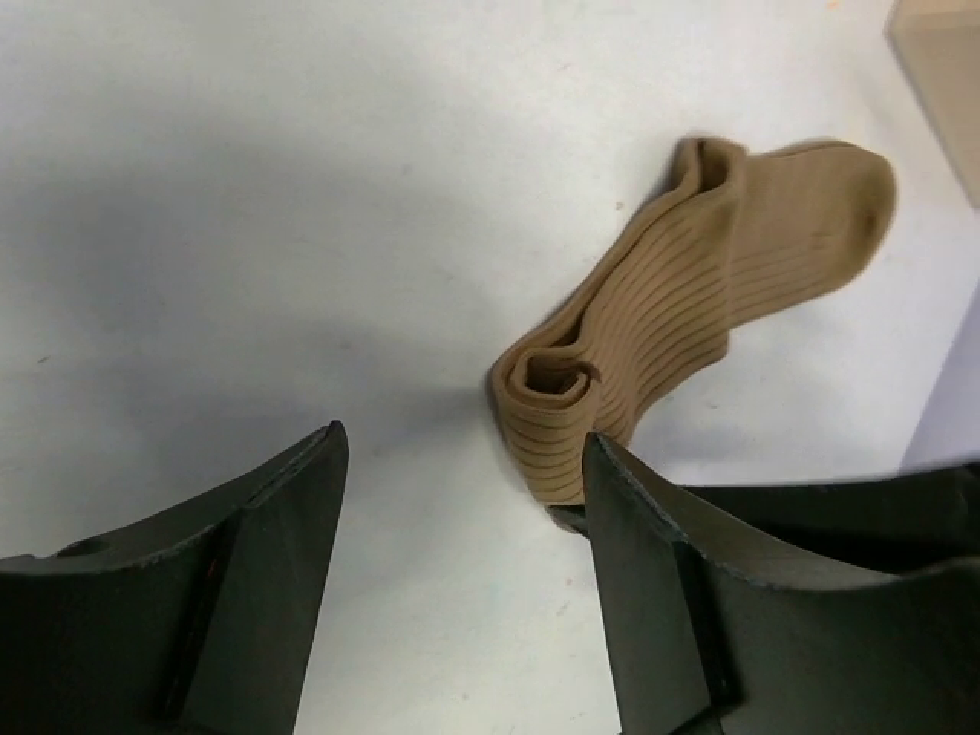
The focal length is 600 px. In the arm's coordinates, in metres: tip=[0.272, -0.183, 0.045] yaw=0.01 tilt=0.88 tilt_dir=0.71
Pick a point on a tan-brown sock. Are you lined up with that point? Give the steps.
Tan-brown sock: pixel (751, 236)
Going straight down, the gripper lands at: (387, 400)
Error right in the image ≈ 0.175 m
Error up in the image ≈ 0.034 m
Image right, in the arm's axes = (cos(yaw), sin(yaw)) = (cos(0.01), sin(0.01)) = (1.000, 0.010)
Image up, in the arm's axes = (-sin(yaw), cos(yaw)) = (-0.010, 1.000)
Move = error right × image right + error up × image up = 0.175 × (1.000, 0.010) + 0.034 × (-0.010, 1.000) = (0.175, 0.036) m
Target = tip + move = (0.272, -0.183) + (0.175, 0.036) = (0.447, -0.147) m
Distance to move = √(0.175² + 0.036²) = 0.179 m
Lined up (within 0.02 m)? 0.179 ≥ 0.02, so no
